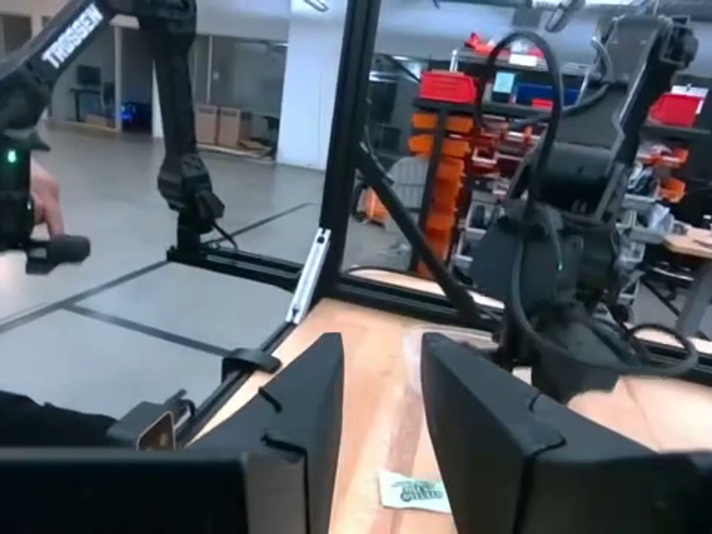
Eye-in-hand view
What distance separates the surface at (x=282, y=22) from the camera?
4894 millimeters

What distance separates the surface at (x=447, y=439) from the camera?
89 millimeters

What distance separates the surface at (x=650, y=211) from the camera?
1987 millimeters

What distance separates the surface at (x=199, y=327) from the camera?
2227 millimeters

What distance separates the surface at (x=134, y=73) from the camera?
5106 millimeters

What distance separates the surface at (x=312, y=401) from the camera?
71 millimeters

